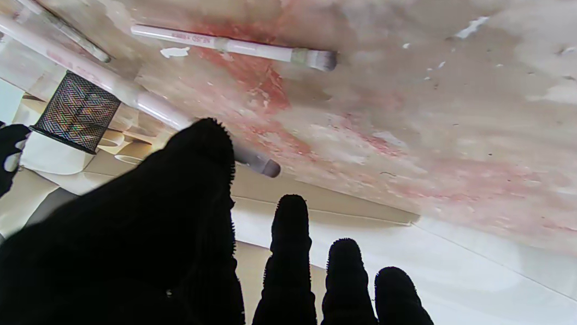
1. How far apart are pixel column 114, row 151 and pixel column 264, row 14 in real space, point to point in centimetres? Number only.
76.0
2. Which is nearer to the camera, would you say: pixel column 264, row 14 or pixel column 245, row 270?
pixel column 264, row 14
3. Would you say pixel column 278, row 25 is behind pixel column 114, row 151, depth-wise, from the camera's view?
No
